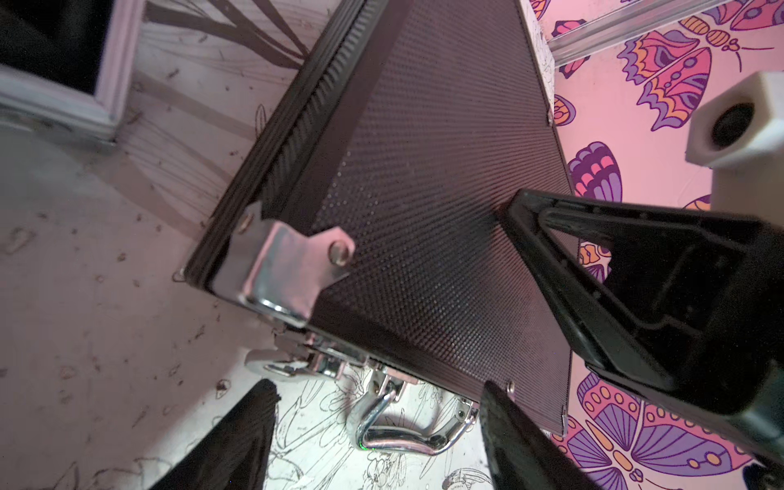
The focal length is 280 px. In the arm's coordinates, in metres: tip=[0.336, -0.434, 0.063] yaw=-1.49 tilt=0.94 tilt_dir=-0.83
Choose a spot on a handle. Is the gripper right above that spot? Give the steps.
Handle: pixel (382, 437)
Spot straight below the gripper: (305, 360)
Error right in the picture: about 0.044 m
Error up in the picture: about -0.049 m
Picture right, in the arm's axes = (cos(yaw), sin(yaw)) = (cos(-1.49), sin(-1.49)) = (0.081, -0.997)
Picture up, in the arm's axes = (-sin(yaw), cos(yaw)) = (0.997, 0.081)
Move = error right * picture right + error up * picture up = 0.044 * (0.081, -0.997) + (-0.049) * (0.997, 0.081) = (-0.045, -0.048) m
Goal = tip + move = (0.336, -0.434) + (-0.045, -0.048) = (0.291, -0.482) m
Distance to move = sqrt((-0.045)^2 + (-0.048)^2) = 0.066 m
Lined up (within 0.02 m)? 0.066 >= 0.02, so no
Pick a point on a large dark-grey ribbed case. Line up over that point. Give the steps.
Large dark-grey ribbed case: pixel (406, 136)
Spot straight below the gripper: (305, 360)
Error right in the picture: about -0.003 m
Error up in the picture: about 0.080 m
Picture right, in the arm's axes = (cos(yaw), sin(yaw)) = (cos(-1.49), sin(-1.49)) = (0.081, -0.997)
Picture up, in the arm's axes = (-sin(yaw), cos(yaw)) = (0.997, 0.081)
Move = error right * picture right + error up * picture up = -0.003 * (0.081, -0.997) + 0.080 * (0.997, 0.081) = (0.080, 0.009) m
Goal = tip + move = (0.336, -0.434) + (0.080, 0.009) = (0.416, -0.425) m
Distance to move = sqrt(0.080^2 + 0.009^2) = 0.081 m
Already lined up (within 0.02 m)? 0.081 >= 0.02, so no
